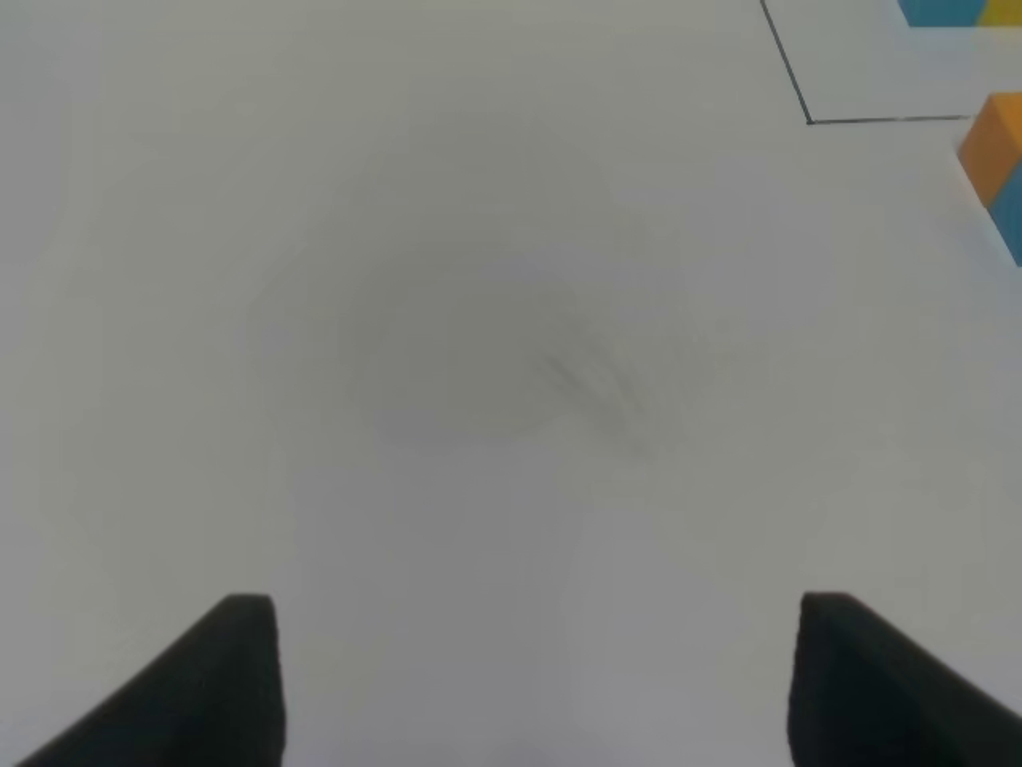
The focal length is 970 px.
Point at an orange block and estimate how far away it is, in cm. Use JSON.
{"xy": [992, 151], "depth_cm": 49.0}
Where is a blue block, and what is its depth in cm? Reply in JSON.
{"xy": [1006, 211], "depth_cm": 48.3}
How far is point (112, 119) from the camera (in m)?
0.52
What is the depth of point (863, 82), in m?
0.55
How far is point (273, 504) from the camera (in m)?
0.39
